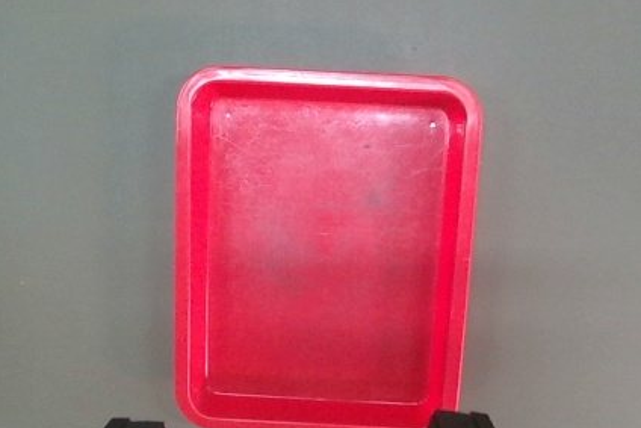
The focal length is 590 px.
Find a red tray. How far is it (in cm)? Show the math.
Location: (324, 230)
Edge pixels: (175, 247), (467, 260)
Span in the image = sqrt((467 - 175)**2 + (260 - 247)**2) = 292 px
Real span ~ 26.2 cm
Depth = focal length * real span / span in the image = 590 * 26.2 / 292 = 52.9 cm
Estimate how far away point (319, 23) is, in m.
0.522
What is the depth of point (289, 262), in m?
0.553
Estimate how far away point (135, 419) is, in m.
0.581
